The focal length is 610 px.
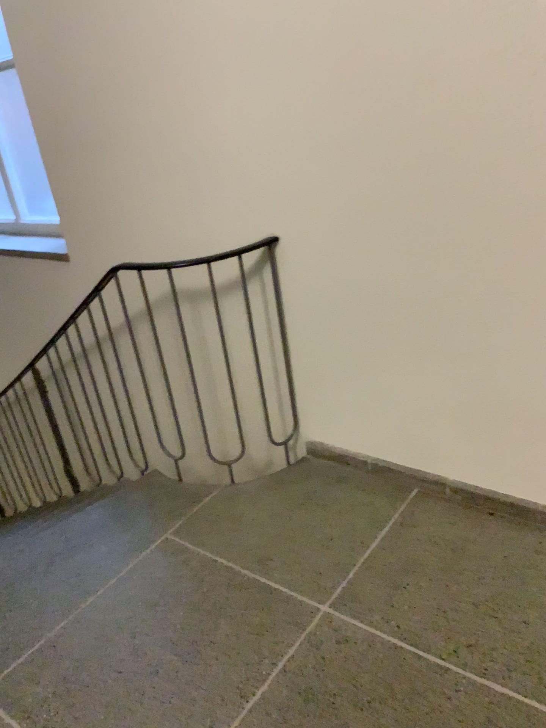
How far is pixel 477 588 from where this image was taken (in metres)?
1.76

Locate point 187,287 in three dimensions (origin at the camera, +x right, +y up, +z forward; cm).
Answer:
(-36, 30, 262)

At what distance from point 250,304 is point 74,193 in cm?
108

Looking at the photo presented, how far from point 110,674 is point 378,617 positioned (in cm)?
76

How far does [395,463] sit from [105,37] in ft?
6.36

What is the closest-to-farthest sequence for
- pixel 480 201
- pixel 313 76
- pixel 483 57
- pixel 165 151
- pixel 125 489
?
pixel 483 57
pixel 480 201
pixel 313 76
pixel 165 151
pixel 125 489

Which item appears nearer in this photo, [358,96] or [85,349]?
[358,96]

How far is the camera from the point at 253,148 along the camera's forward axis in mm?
2086

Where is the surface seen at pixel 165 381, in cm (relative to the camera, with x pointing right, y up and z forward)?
(-46, -11, 262)

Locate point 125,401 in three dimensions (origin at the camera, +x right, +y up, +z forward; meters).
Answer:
(-0.66, -0.20, 2.73)

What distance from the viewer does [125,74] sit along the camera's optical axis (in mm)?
2312

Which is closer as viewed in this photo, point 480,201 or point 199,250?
point 480,201

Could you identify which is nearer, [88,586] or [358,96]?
[358,96]

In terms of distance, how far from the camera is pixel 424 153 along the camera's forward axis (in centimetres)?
173

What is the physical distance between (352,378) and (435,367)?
1.12 ft

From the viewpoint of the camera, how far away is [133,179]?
252 cm

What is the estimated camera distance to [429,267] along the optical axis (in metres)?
1.87

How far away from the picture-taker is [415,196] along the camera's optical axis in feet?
5.91

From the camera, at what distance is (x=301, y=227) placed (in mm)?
2104

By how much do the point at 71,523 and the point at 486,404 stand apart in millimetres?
1578

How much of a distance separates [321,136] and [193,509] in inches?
54.8

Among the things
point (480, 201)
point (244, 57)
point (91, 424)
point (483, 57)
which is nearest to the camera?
point (483, 57)

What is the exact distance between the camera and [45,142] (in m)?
2.80
